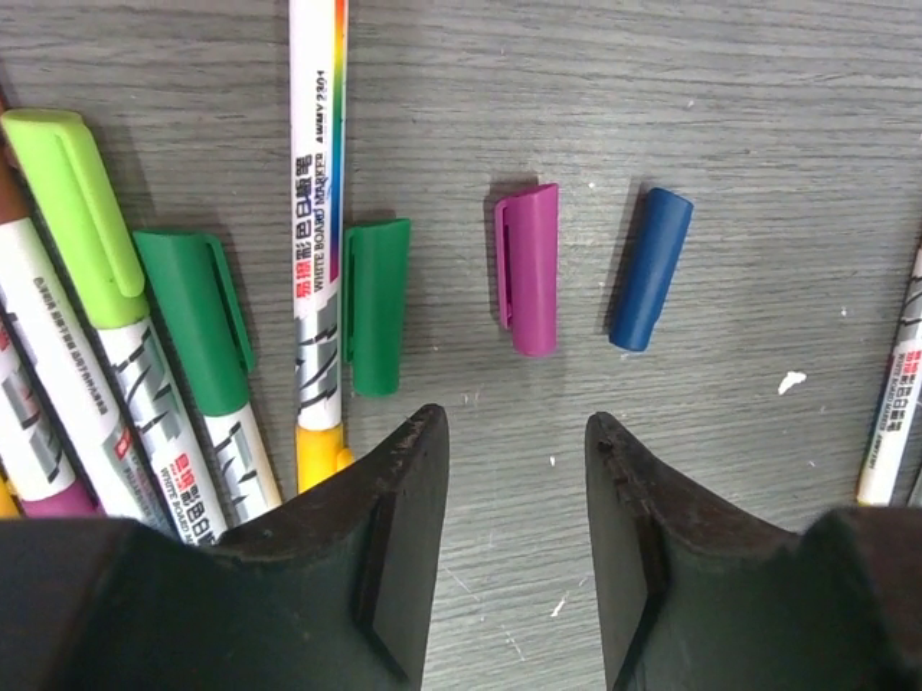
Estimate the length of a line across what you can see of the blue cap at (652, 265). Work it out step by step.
Real span ≈ 4.1 cm
Edges: (630, 350), (672, 193)
Span in pixels = √((672 - 630)² + (350 - 193)²) = 163 px
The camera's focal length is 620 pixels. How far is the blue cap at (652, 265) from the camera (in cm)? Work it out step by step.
Distance = focal length · real span / span in pixels = 620 · 4.1 / 163 = 15.6 cm
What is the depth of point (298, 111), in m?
0.121
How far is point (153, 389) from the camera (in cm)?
13.0
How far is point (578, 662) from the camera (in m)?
0.216
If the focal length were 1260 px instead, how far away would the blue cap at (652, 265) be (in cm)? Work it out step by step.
Distance = focal length · real span / span in pixels = 1260 · 4.1 / 163 = 31.7 cm
